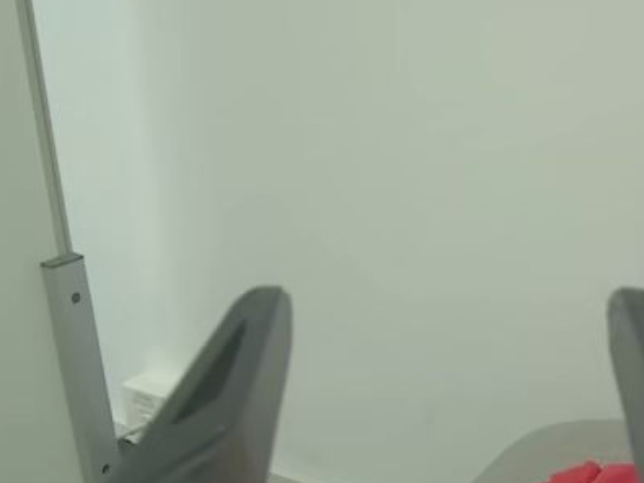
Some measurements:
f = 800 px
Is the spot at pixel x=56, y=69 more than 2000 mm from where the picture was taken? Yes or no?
no
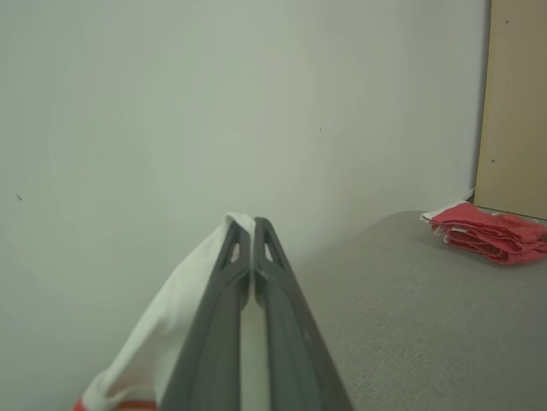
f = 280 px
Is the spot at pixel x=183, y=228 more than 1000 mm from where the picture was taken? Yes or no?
no
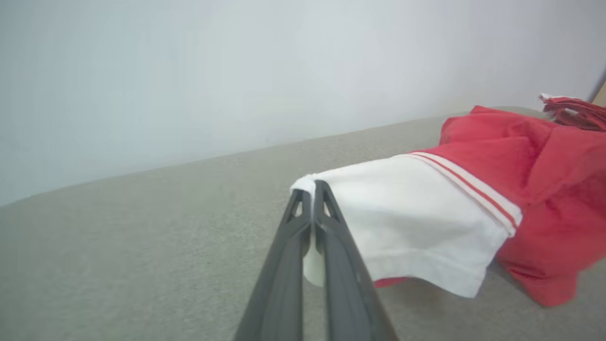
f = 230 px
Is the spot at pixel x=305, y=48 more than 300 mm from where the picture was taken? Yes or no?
yes
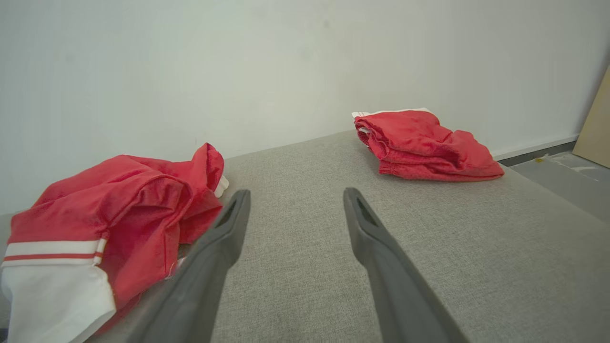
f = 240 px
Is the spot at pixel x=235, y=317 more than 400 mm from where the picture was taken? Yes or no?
no
